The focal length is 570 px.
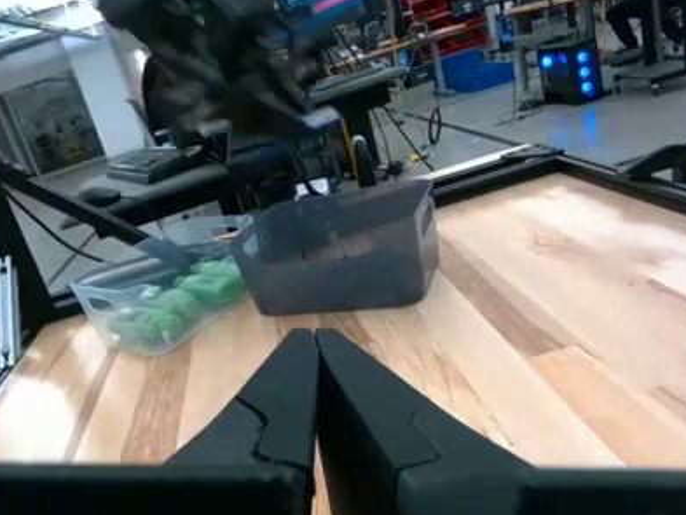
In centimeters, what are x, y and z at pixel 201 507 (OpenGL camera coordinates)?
(-0.9, -1.5, -3.3)

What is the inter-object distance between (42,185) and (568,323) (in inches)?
24.18

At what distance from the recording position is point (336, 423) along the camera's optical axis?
0.08 metres

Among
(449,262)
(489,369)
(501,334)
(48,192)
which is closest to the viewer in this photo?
(489,369)

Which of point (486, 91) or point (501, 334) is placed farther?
point (486, 91)

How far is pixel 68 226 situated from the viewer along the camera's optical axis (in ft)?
2.31

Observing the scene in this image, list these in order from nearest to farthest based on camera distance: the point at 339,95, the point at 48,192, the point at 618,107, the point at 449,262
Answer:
1. the point at 449,262
2. the point at 48,192
3. the point at 339,95
4. the point at 618,107

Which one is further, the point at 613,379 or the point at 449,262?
the point at 449,262

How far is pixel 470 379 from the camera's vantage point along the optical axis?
1.355 ft

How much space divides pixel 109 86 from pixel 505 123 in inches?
124.93

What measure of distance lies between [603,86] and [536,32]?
801mm

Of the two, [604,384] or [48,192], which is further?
[48,192]

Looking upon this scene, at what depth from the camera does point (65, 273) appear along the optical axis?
0.74 m

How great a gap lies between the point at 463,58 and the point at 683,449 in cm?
535.2

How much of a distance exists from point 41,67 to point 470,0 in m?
3.64

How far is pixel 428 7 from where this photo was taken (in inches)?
200.54

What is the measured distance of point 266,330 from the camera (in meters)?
0.55

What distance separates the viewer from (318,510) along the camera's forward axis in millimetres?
326

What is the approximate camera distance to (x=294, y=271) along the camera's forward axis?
21.83 inches

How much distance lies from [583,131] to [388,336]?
3487 mm

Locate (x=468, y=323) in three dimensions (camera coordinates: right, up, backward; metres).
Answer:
(0.100, -0.054, -0.484)

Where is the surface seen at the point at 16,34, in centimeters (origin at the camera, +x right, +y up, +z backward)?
(-264.4, 182.0, -423.6)

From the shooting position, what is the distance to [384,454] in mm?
64
